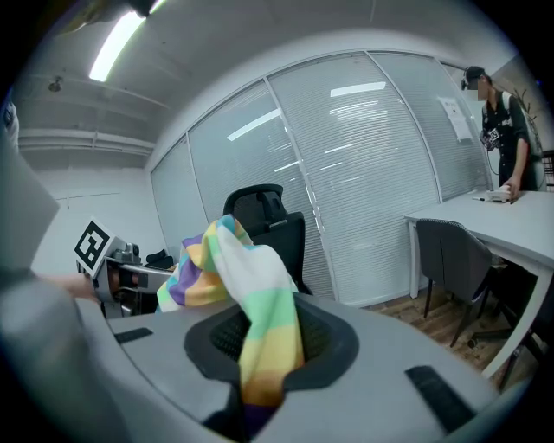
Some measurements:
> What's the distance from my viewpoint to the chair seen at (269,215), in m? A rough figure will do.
Close to 0.48 meters.
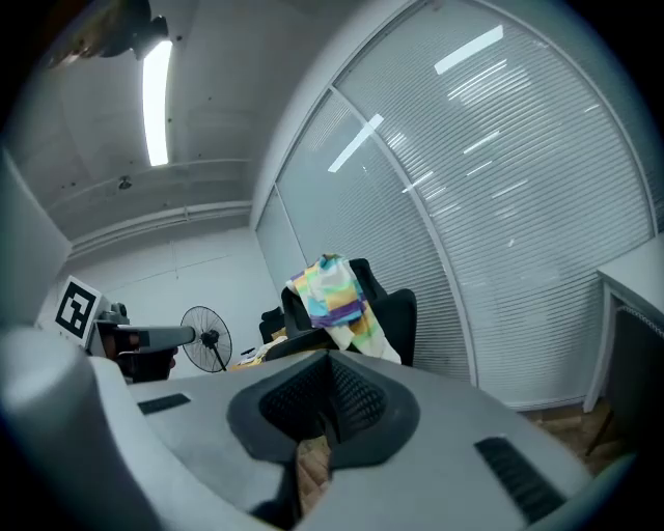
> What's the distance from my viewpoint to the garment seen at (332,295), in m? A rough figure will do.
Close to 0.32 meters.
